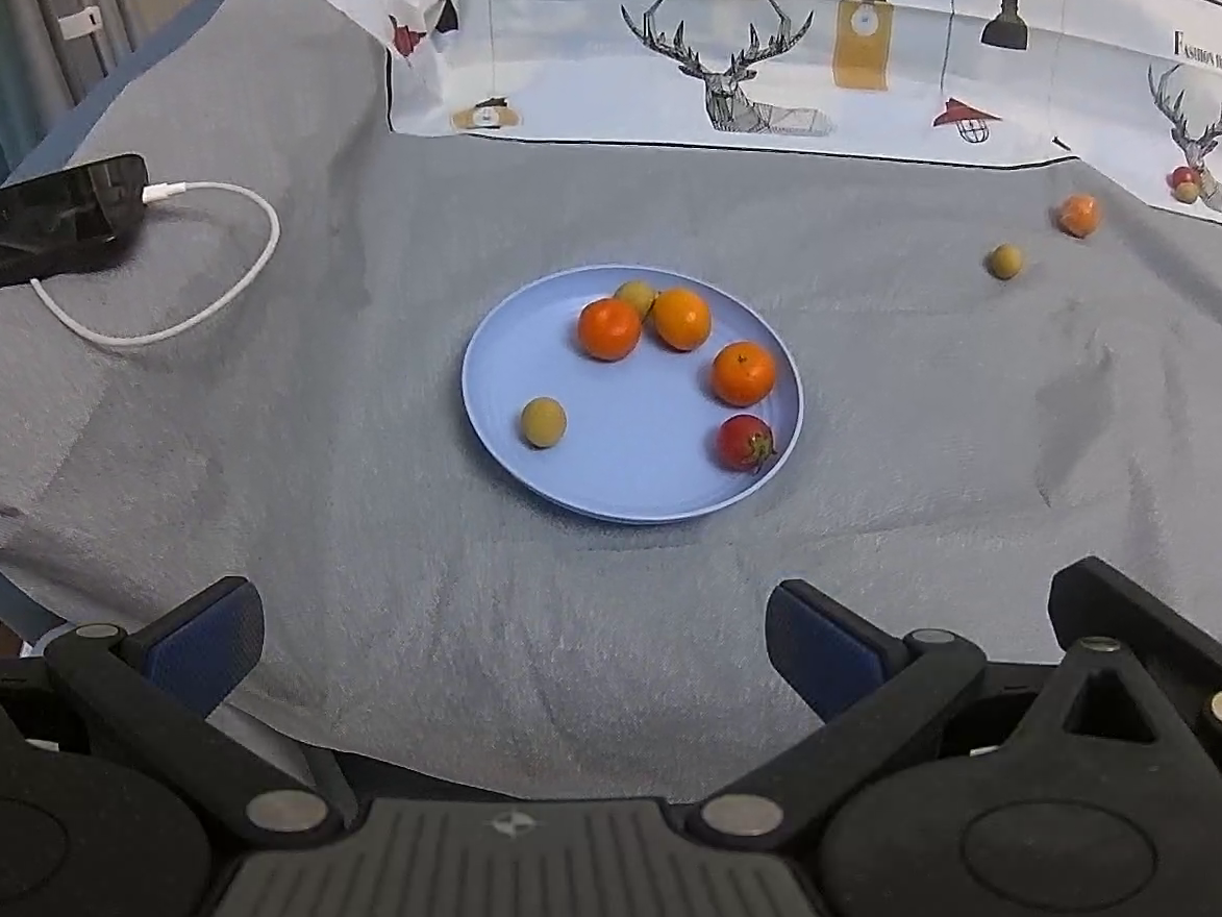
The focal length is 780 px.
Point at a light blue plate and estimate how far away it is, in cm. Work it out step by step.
Pixel: (637, 451)
Endpoints: (463, 394), (801, 394)
Span in the image = 801 - 463 = 338 px
Real span: about 19.4 cm
Depth = focal length * real span / span in the image = 780 * 19.4 / 338 = 44.8 cm
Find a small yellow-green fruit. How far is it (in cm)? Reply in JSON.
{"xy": [544, 419], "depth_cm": 42.0}
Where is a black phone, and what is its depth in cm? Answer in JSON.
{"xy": [75, 217], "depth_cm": 31.6}
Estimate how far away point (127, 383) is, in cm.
29.6
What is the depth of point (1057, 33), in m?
0.604
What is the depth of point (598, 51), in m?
0.718
